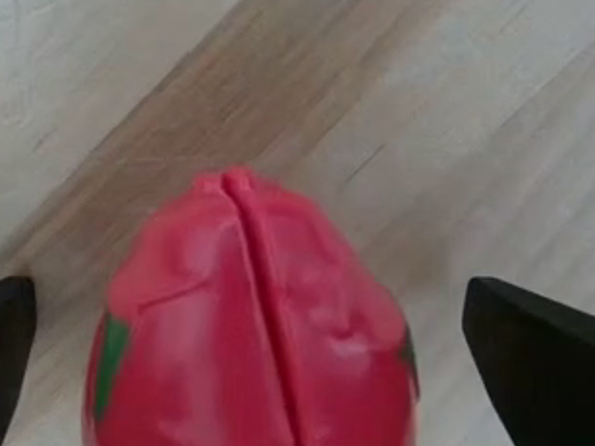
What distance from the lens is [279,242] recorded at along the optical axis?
7.8 centimetres

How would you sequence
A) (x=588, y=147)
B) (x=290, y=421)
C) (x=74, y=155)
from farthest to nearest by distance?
(x=588, y=147) → (x=74, y=155) → (x=290, y=421)

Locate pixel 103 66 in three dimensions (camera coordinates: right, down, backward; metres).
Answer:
(-0.030, -0.024, -0.093)

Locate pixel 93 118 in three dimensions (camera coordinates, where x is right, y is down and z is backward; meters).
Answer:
(-0.032, -0.017, -0.095)

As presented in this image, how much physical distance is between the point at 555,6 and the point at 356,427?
0.246ft

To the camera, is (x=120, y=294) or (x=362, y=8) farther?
(x=362, y=8)

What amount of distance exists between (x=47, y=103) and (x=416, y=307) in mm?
74

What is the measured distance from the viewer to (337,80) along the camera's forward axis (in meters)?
0.103

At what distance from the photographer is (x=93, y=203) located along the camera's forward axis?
100 millimetres

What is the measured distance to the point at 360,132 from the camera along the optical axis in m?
0.106

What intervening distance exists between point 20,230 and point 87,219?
0.45 inches

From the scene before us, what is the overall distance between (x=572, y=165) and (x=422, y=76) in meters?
0.033

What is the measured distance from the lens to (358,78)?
0.103 m

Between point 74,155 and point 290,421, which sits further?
point 74,155

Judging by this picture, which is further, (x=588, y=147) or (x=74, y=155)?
(x=588, y=147)

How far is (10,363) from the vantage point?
9.2 cm

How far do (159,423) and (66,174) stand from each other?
0.150 feet

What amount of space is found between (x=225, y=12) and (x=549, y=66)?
5.5 centimetres

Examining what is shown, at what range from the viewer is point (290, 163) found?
105 millimetres

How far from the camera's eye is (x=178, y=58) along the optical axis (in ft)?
0.313

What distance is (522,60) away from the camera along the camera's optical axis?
0.357 feet

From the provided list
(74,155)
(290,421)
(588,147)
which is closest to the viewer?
(290,421)

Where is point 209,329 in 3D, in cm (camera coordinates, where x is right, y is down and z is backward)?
(-1.1, 1.2, -7.3)
